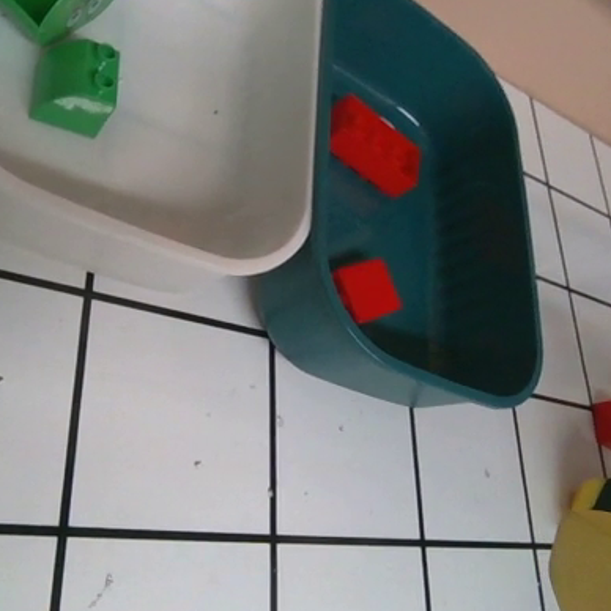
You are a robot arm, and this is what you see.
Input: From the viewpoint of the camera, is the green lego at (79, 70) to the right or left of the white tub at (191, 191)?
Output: left
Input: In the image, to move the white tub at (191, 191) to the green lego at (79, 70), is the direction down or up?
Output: up
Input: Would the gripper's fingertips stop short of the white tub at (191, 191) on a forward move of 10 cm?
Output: yep
